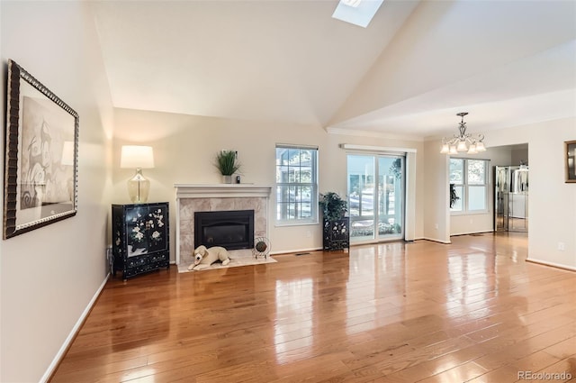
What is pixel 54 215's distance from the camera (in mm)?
1943

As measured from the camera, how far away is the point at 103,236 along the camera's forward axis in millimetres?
3680

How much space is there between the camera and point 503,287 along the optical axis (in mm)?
3633

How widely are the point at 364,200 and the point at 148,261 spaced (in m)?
4.31

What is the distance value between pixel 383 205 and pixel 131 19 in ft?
18.4

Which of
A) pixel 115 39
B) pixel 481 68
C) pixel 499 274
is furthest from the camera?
pixel 499 274

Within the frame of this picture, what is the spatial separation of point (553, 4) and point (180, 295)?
433 centimetres

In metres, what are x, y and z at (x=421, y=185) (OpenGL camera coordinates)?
(3.18, 0.15, -6.95)

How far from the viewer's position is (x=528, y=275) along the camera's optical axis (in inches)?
162

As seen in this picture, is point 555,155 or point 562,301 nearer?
point 562,301

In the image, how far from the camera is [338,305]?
10.1 ft

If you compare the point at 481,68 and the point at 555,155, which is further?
the point at 555,155

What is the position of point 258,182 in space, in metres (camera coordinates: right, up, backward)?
(-0.53, 0.16, -5.26)

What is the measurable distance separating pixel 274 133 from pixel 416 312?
144 inches

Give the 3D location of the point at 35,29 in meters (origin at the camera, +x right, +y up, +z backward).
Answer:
(-1.47, 0.94, -1.70)

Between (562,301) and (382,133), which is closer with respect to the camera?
(562,301)

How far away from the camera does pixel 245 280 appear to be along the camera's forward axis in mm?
3881

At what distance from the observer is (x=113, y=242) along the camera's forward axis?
3947 millimetres

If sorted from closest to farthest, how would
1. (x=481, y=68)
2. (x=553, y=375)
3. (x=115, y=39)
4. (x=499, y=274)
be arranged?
(x=553, y=375)
(x=481, y=68)
(x=115, y=39)
(x=499, y=274)

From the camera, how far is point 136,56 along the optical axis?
361 cm

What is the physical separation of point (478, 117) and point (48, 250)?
5747mm

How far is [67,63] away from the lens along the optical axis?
2.29m

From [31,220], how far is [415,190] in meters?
6.80
